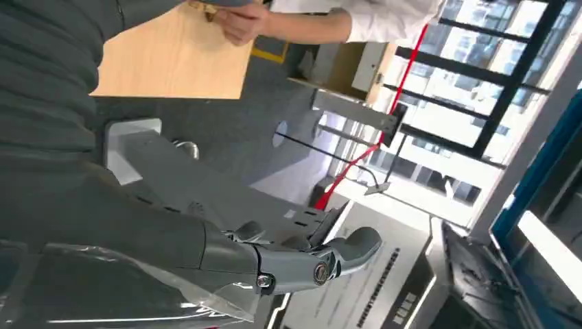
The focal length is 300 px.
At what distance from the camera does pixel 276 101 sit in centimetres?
270.0

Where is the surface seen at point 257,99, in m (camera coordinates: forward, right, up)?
(2.381, -0.273, 0.541)

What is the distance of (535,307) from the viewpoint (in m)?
2.405

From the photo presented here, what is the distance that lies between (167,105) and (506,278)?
3369mm

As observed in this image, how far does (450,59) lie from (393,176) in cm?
201.5

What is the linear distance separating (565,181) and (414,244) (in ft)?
7.287

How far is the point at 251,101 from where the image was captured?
2.307m

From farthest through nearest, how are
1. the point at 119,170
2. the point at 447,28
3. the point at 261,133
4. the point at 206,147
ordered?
1. the point at 447,28
2. the point at 261,133
3. the point at 206,147
4. the point at 119,170

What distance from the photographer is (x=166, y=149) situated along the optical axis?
1.343 m

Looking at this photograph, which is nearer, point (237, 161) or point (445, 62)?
point (237, 161)

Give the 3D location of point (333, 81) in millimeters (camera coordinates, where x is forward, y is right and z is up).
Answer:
(2720, 385, 782)

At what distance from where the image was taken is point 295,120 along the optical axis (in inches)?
128.69

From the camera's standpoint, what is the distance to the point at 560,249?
7.705ft

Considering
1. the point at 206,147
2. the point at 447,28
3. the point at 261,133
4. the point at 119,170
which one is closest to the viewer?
the point at 119,170

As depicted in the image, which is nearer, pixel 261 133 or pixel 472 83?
pixel 261 133

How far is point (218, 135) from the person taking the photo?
2.079 m

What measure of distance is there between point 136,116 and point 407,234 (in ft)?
14.565

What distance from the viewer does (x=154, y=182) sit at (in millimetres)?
1236

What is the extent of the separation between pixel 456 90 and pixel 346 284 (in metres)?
3.706

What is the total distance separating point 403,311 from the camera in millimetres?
4986

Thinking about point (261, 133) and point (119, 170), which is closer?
point (119, 170)

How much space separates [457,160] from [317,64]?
10.281 feet

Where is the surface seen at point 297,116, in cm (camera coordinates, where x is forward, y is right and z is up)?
(327.9, 6.3, 55.5)
